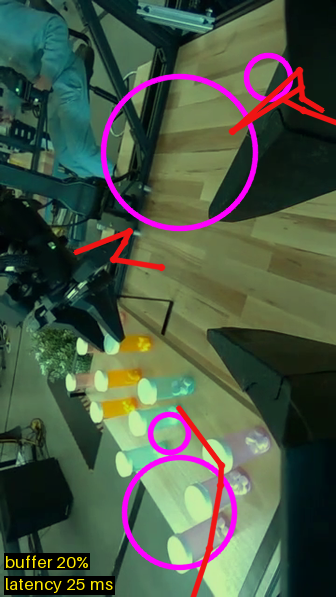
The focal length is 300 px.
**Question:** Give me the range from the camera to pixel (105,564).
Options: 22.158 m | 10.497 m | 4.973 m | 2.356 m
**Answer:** 2.356 m

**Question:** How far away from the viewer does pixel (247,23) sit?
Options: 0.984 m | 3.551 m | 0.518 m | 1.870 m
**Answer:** 0.518 m

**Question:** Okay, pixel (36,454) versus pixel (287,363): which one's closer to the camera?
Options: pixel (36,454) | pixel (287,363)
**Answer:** pixel (287,363)

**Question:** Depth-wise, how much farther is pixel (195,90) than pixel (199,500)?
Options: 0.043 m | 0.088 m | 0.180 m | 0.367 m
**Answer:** 0.367 m

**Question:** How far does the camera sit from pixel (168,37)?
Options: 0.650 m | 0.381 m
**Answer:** 0.650 m

